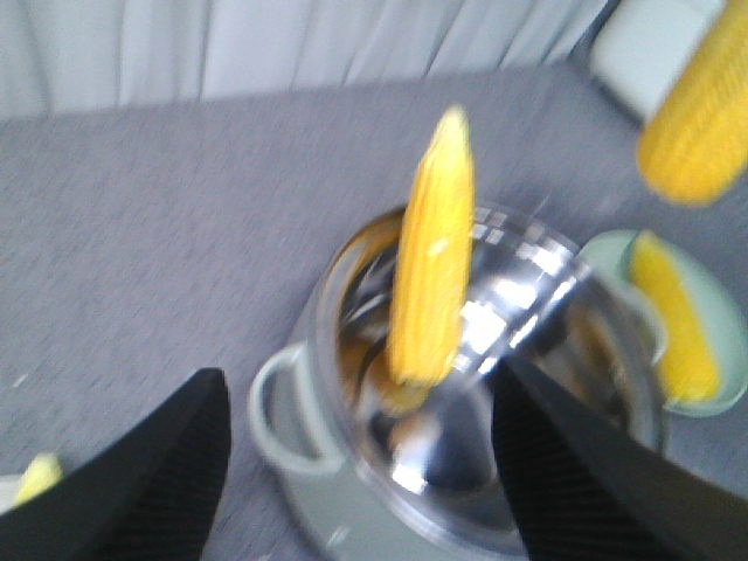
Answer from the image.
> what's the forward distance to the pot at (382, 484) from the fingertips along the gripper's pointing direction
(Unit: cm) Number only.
13.1
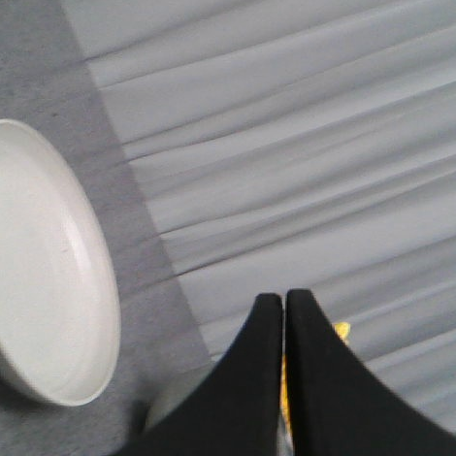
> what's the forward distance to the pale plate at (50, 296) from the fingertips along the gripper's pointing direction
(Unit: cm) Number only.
21.0
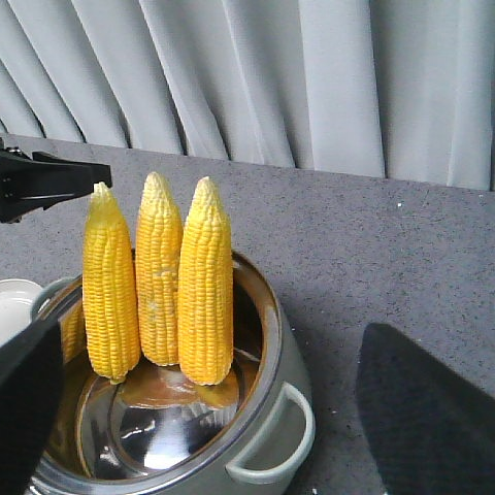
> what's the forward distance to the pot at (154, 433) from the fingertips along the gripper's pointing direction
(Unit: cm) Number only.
26.2
